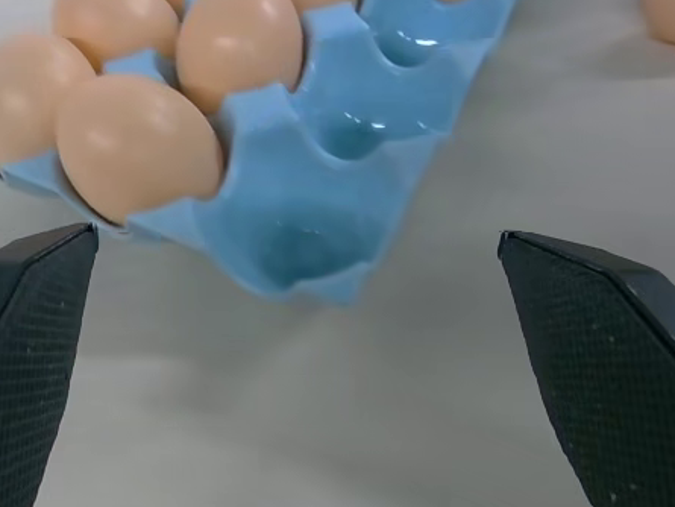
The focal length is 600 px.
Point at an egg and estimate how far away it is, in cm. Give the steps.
Location: (238, 41)
Edge pixels: (176, 55), (298, 18)
Apparent size = √((298 - 176)² + (55 - 18)²) = 127 px
Actual size ≈ 3.9 cm
Distance = focal length × actual size / apparent size = 600 × 3.9 / 127 = 18.4 cm
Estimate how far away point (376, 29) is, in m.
0.217
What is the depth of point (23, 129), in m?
0.169
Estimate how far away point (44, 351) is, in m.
0.078
